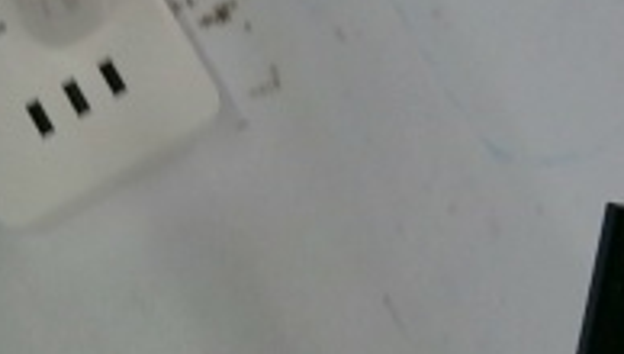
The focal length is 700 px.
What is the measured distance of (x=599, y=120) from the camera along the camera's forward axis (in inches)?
11.42

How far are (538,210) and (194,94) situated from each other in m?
0.137

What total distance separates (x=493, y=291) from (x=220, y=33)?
0.139 metres

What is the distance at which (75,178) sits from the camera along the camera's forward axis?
220 millimetres

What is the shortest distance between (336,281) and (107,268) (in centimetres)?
8.4

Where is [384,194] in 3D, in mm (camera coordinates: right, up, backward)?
(25, -7, -269)

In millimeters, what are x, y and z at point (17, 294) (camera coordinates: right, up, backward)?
(-106, -43, -237)

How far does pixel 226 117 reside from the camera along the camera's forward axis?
0.857ft

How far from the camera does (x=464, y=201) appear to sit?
27.5cm

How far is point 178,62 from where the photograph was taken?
232 millimetres

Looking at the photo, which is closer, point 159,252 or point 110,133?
point 110,133

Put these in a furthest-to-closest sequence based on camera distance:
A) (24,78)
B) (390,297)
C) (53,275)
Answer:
(390,297) → (53,275) → (24,78)

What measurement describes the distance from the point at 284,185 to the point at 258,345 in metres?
0.060

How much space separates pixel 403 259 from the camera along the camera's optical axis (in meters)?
0.268

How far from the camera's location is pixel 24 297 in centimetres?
23.8

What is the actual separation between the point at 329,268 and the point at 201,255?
0.047 metres

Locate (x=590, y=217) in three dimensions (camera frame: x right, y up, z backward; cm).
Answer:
(10.1, -1.5, -28.4)

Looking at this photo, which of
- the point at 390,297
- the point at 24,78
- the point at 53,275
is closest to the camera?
the point at 24,78

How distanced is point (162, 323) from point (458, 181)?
122mm

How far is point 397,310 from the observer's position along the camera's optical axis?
0.265 m

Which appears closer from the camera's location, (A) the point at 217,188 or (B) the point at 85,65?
(B) the point at 85,65

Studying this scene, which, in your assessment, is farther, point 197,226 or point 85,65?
point 197,226

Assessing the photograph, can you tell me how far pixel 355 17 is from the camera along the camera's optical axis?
27.6cm
